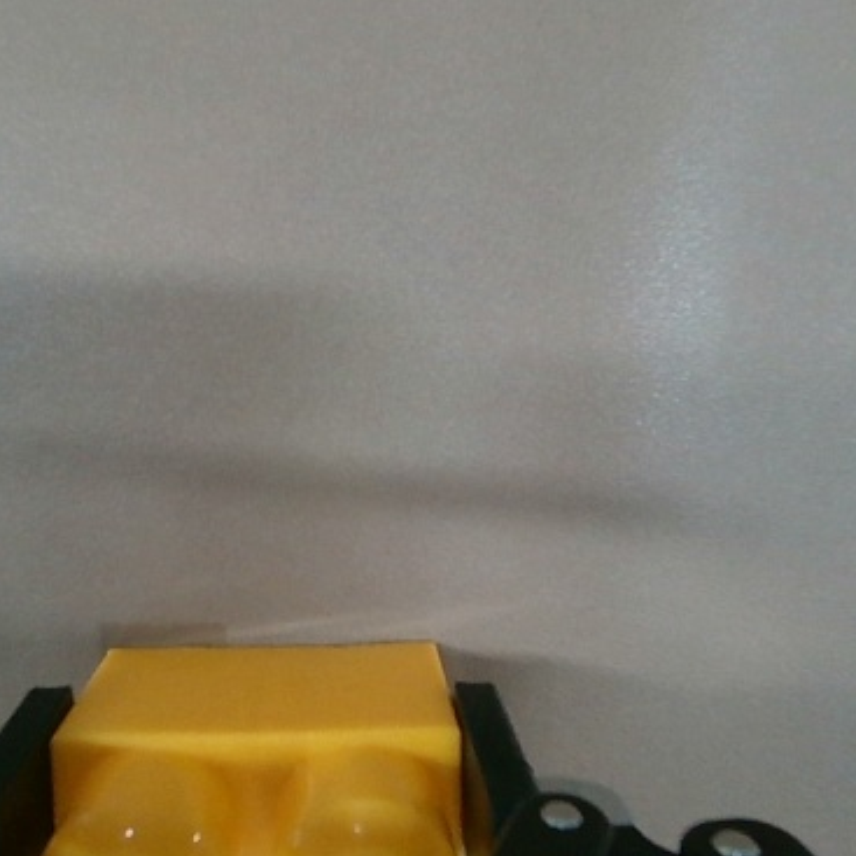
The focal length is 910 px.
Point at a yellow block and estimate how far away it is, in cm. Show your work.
Position in the image: (246, 784)
Edge pixels: (57, 787), (458, 787)
Size in pixels = 458 - 57 = 401 px
True size: about 6.0 cm
Distance = focal length * true size / size in pixels = 910 * 6.0 / 401 = 13.6 cm
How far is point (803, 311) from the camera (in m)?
0.170
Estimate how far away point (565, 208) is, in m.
0.167
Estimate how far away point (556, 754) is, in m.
0.177
